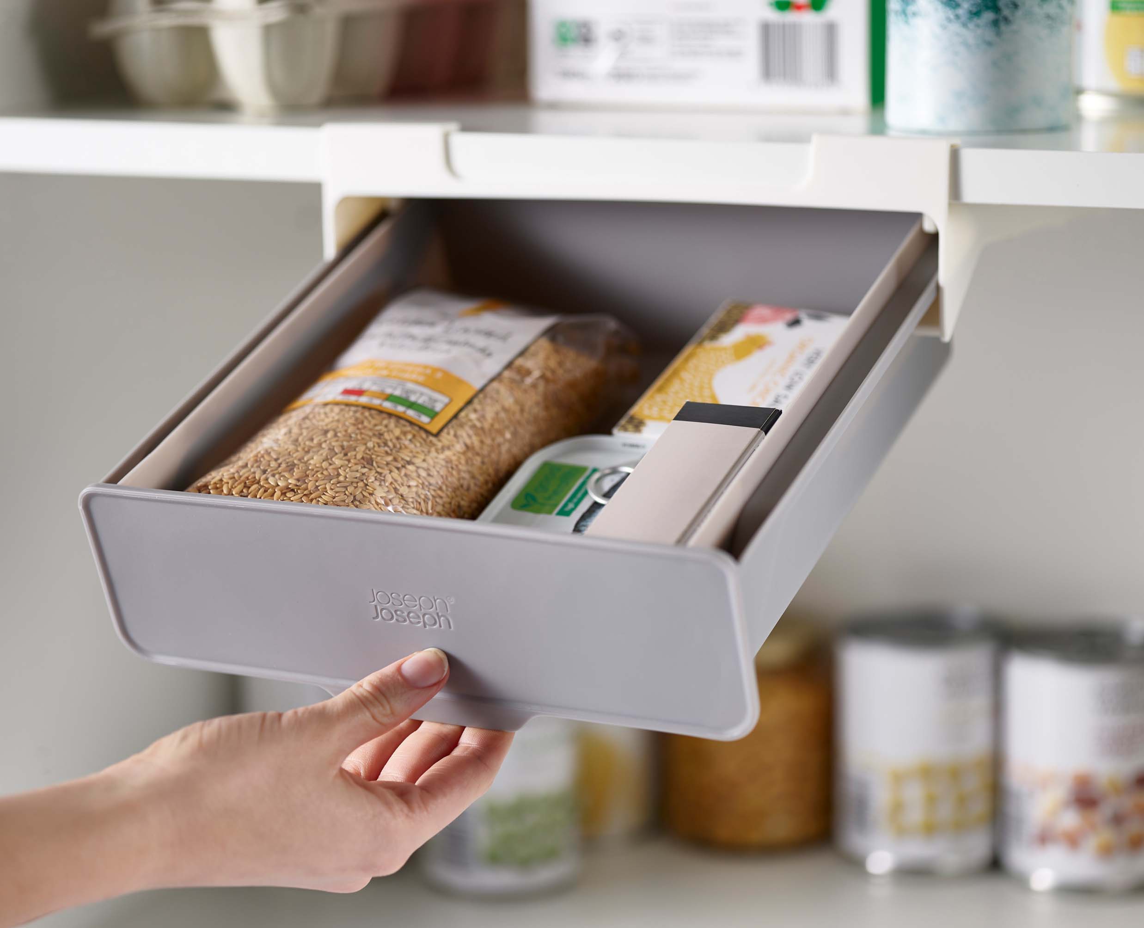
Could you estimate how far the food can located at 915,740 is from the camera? 1.024 m
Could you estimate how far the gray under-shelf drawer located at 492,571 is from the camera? 0.631 m
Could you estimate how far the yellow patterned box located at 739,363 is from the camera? 0.749 m
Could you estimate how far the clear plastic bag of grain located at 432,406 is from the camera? 0.717 m
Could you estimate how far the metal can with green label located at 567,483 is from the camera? 0.717 m
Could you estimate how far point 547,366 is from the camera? 0.761 m
